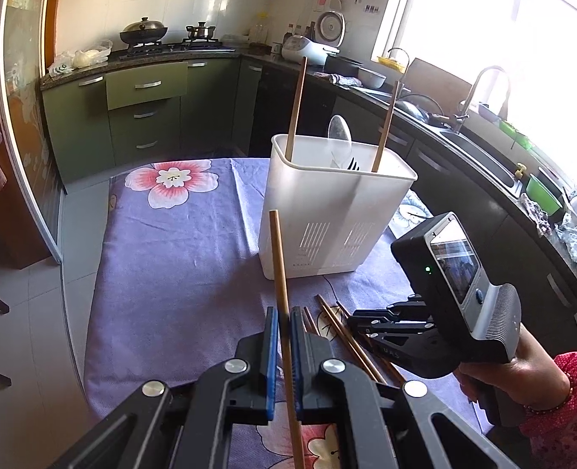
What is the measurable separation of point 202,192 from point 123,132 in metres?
1.388

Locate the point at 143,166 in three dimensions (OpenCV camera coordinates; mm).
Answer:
(-270, -131, 426)

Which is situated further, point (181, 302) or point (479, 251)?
point (479, 251)

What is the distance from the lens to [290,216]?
0.770 ft

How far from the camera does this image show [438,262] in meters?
0.147

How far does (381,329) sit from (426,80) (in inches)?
55.70

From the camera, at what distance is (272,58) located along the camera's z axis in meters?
1.359

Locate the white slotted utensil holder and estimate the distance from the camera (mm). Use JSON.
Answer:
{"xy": [336, 224], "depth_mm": 258}

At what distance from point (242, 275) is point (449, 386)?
0.298m

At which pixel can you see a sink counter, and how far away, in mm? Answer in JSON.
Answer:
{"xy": [476, 143], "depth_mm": 988}

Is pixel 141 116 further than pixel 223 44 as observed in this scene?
No

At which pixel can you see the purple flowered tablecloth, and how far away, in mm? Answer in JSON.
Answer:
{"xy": [165, 279], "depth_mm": 276}

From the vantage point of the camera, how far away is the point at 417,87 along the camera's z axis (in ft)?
3.658

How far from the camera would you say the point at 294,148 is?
0.809 ft

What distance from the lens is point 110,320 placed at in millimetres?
222

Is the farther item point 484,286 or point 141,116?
point 141,116

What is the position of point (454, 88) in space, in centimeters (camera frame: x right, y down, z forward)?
(84.6, -76.0, 98.5)

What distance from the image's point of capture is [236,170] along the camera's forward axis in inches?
18.08

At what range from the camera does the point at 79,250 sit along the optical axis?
1.040 m

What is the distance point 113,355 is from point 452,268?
1.002ft

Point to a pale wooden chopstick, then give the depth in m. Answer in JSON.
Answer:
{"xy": [278, 262], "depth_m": 0.139}
